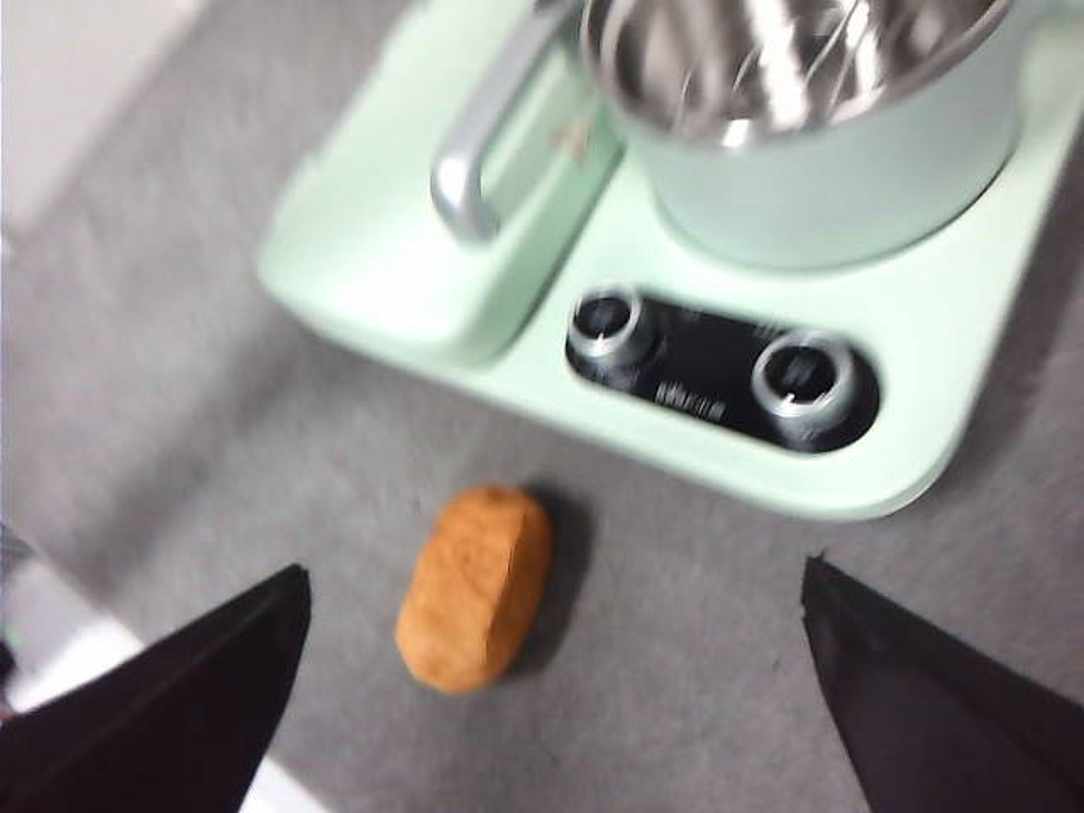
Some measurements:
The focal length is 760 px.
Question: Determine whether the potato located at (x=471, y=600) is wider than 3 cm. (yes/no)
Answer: yes

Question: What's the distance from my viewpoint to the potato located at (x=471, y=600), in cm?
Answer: 31.8 cm

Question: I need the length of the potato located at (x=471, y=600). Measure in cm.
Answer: 9.0 cm

